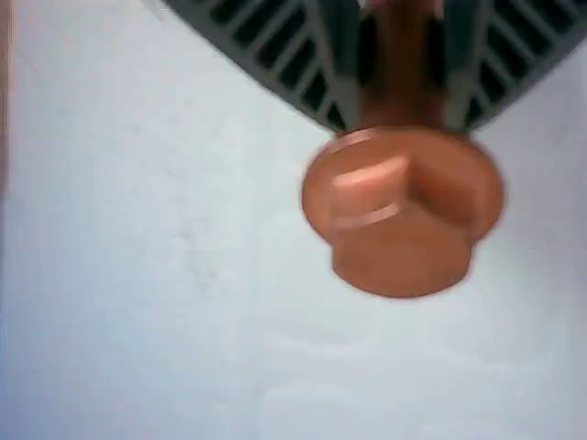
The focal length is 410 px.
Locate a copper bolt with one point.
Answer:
(404,206)

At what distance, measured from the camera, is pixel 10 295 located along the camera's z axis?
0.789ft
